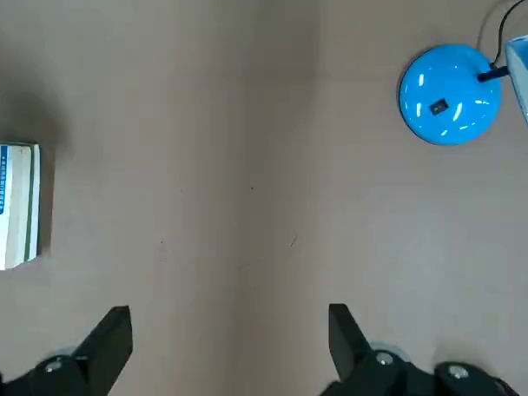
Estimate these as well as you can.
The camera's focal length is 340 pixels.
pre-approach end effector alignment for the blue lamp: right 27.8 centimeters, up 15.2 centimeters
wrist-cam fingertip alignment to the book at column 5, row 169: left 31.8 centimeters, up 4.7 centimeters
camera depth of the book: 44.1 centimeters
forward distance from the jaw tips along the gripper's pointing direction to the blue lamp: 31.9 centimeters
